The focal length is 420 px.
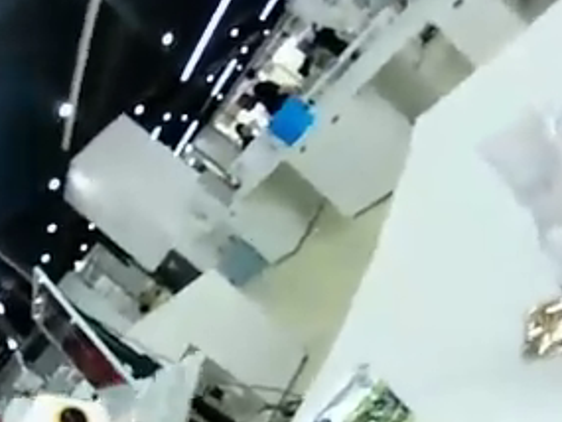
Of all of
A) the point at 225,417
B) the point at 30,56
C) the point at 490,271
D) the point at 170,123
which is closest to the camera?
the point at 490,271

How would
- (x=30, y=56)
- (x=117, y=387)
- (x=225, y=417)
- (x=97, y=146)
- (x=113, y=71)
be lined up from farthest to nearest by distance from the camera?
1. (x=97, y=146)
2. (x=113, y=71)
3. (x=30, y=56)
4. (x=225, y=417)
5. (x=117, y=387)

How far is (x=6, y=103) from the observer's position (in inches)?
109.43

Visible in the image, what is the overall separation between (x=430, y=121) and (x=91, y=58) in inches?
139.49

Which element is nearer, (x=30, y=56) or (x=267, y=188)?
(x=30, y=56)

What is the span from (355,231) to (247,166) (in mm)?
1200

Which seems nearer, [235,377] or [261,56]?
[235,377]

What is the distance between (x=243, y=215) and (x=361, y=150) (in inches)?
56.69

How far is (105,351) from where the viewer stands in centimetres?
52.5

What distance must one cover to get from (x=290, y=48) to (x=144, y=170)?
260.8 cm

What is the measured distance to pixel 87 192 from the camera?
14.544ft

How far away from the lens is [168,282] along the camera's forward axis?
4.724 meters

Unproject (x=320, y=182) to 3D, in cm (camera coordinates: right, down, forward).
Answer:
(30.1, -21.6, 310.3)

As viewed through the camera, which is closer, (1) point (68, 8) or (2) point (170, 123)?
(1) point (68, 8)

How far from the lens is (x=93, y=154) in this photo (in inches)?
175.32

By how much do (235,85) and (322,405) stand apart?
16.257 feet

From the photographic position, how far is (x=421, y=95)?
3181 mm

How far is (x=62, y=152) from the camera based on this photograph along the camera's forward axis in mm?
4131

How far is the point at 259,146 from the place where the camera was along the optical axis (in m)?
3.502

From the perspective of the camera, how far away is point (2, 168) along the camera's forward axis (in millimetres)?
3284

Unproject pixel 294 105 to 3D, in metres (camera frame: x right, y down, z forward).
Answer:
(0.133, -0.796, 3.086)

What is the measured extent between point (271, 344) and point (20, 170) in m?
3.192

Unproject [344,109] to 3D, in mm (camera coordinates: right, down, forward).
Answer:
(433, -656, 2629)
